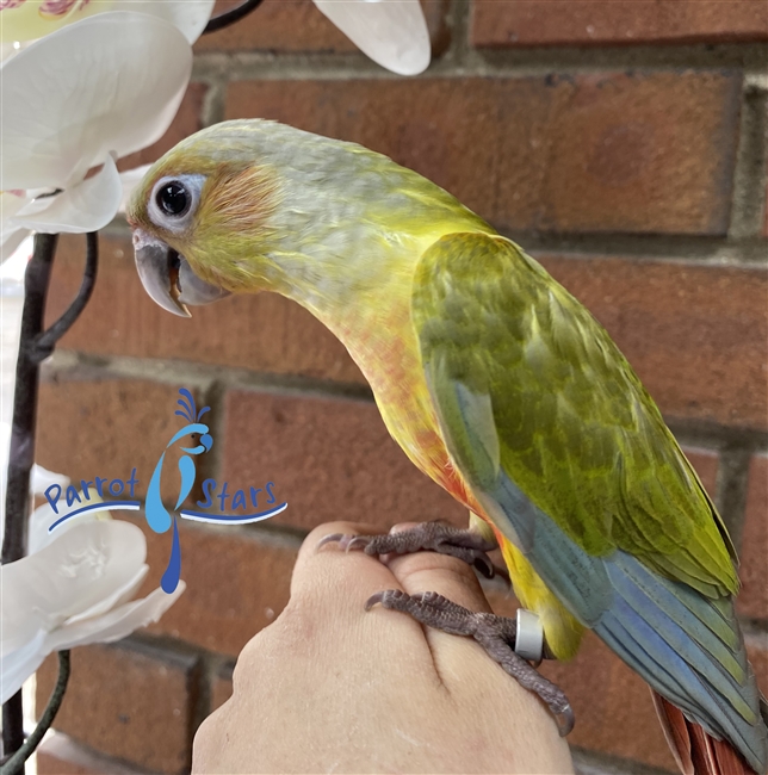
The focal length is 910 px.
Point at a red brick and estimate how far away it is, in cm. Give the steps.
Pixel: (542, 143)
Endpoints: (227, 104), (731, 165)
Size in pixels = √((731 − 227)² + (165 − 104)²) = 508 px
True size ≈ 20.0 cm
Distance from the camera = focal length × true size ÷ size in pixels = 910 × 20.0 ÷ 508 = 35.8 cm
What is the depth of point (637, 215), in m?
0.350
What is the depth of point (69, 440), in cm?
42.2
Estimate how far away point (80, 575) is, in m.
0.308
